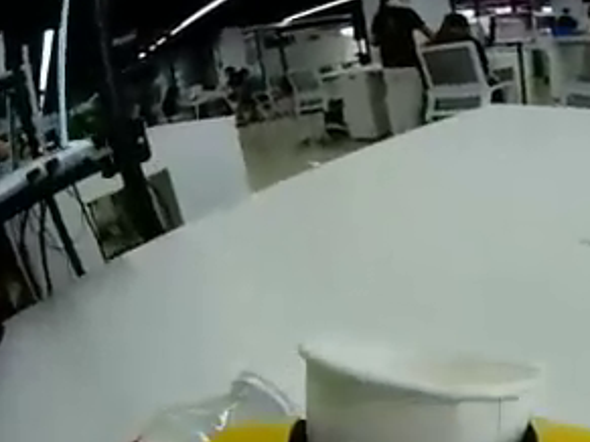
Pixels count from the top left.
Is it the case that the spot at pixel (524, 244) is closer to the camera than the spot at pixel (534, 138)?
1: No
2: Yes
2: Yes

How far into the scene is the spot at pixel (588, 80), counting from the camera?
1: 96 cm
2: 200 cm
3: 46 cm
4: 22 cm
2: 200 cm

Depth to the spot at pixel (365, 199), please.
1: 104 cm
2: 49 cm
2: 49 cm

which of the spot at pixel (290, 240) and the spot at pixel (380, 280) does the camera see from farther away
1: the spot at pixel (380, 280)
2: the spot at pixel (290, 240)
2: the spot at pixel (290, 240)

